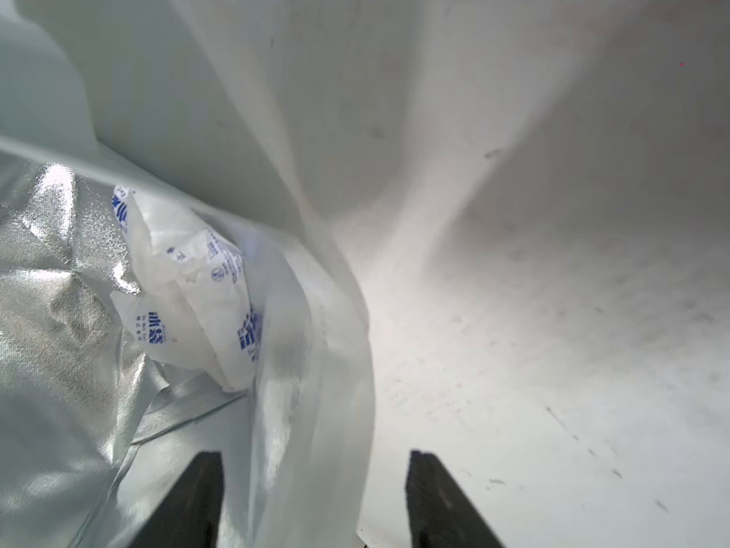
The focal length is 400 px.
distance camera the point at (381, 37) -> 0.084 metres
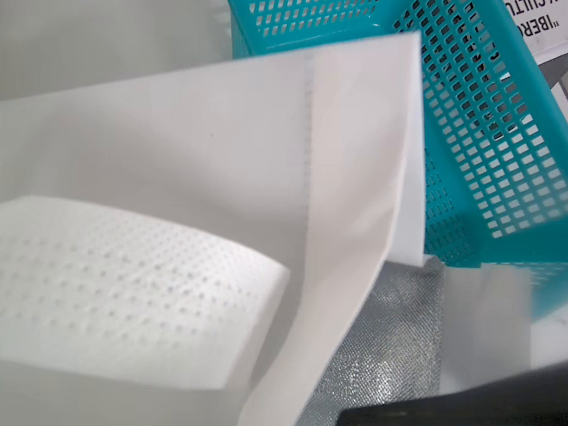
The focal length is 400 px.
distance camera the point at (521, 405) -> 0.107 metres
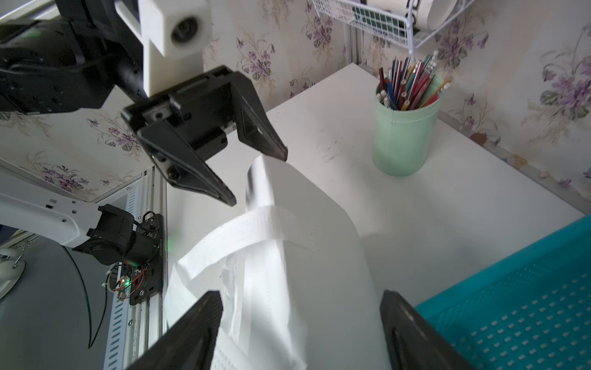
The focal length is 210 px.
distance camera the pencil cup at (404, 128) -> 0.335 metres
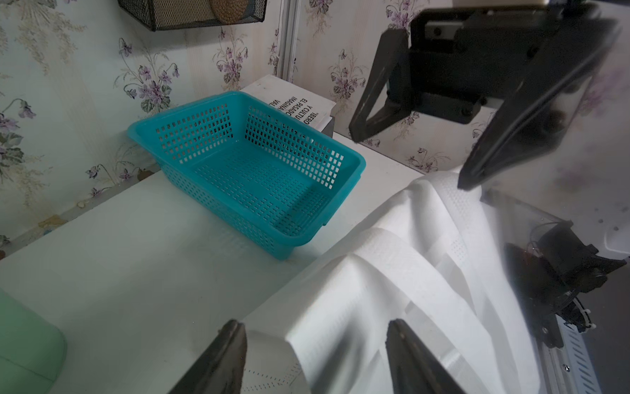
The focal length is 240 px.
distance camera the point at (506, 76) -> 0.149 metres
